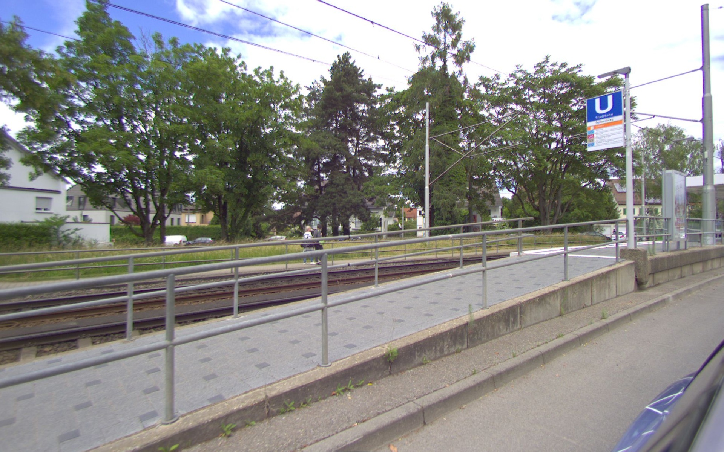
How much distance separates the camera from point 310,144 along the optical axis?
88.6 ft

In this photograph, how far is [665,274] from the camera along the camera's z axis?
895cm

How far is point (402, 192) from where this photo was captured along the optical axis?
34462 millimetres

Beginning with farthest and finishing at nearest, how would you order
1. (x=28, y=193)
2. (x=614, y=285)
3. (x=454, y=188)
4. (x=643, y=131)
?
(x=643, y=131) > (x=28, y=193) > (x=454, y=188) > (x=614, y=285)

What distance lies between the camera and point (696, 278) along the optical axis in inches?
378

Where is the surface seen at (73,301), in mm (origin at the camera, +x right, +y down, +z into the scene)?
(-6450, 1753, 8519)

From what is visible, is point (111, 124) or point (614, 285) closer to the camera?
point (614, 285)

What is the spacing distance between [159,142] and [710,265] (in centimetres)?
2323

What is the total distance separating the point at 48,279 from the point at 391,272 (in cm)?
1074

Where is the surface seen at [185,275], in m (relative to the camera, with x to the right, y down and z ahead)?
(-5.43, 1.63, 11.85)

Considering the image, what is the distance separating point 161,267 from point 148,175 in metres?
9.07

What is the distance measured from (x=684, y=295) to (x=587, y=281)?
346 centimetres

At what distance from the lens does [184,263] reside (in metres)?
14.5

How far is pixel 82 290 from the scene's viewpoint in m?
9.44

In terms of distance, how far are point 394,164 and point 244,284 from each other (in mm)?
27857

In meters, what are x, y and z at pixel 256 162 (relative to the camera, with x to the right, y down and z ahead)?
(-6.57, -3.74, 24.51)

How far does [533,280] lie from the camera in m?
5.99

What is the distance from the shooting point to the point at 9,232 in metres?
29.5

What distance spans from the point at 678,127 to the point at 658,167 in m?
4.85

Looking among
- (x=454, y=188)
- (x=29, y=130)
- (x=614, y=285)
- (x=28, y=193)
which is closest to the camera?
(x=614, y=285)

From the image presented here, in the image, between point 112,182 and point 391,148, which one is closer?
point 112,182

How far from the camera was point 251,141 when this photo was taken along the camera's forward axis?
25.3 metres

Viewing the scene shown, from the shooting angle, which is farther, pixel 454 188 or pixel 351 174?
pixel 351 174
